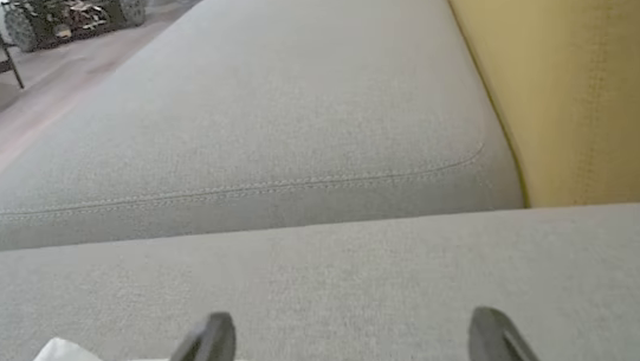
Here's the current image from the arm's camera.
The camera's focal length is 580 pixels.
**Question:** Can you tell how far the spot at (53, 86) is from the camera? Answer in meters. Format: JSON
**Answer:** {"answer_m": 2.410}

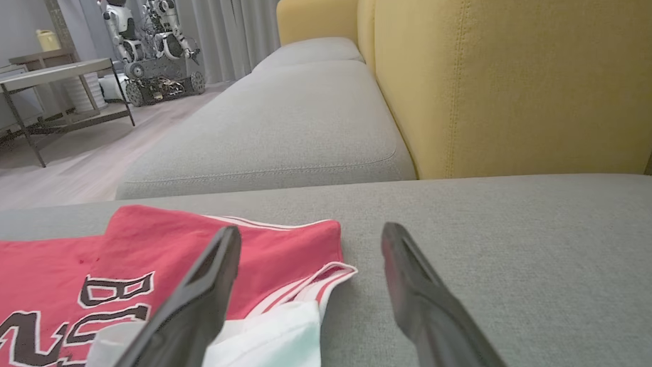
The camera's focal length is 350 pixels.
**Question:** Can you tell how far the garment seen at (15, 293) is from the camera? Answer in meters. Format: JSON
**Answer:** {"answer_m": 0.272}

